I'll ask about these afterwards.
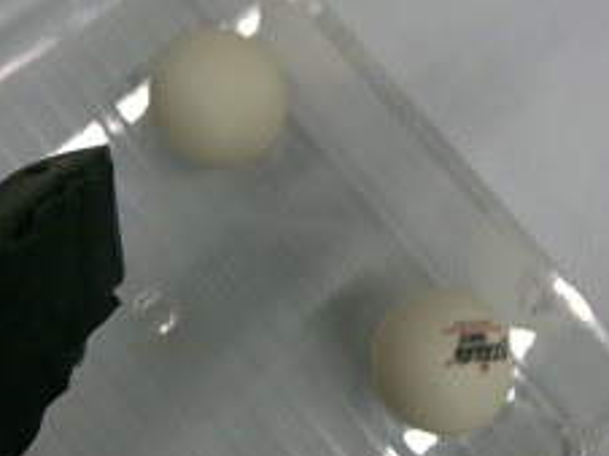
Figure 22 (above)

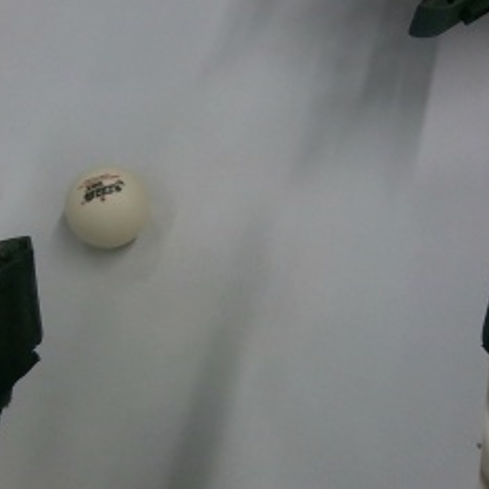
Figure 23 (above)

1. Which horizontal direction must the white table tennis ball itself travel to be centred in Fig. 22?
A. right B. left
B
